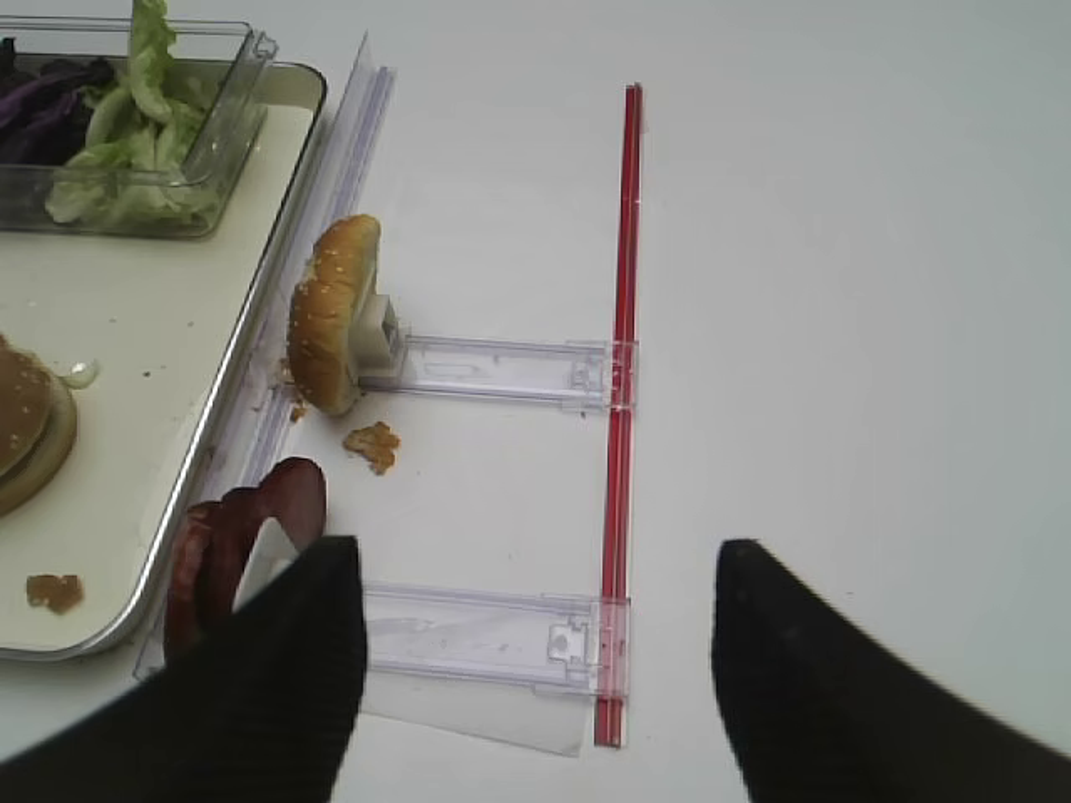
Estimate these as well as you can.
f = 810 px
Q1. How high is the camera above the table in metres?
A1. The camera is at 0.33 m.

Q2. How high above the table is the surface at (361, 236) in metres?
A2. It's 0.08 m up.

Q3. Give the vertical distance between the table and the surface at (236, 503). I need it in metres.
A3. It's 0.05 m up.

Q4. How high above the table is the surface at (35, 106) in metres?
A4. Its height is 0.04 m.

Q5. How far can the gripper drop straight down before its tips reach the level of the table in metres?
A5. The drop is 0.21 m.

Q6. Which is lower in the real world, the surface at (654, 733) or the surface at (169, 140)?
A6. It's the surface at (654, 733).

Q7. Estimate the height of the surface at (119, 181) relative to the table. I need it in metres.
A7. It's 0.04 m up.

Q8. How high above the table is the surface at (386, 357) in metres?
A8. It's 0.02 m up.

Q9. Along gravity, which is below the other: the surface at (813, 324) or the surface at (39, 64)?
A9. It's the surface at (813, 324).

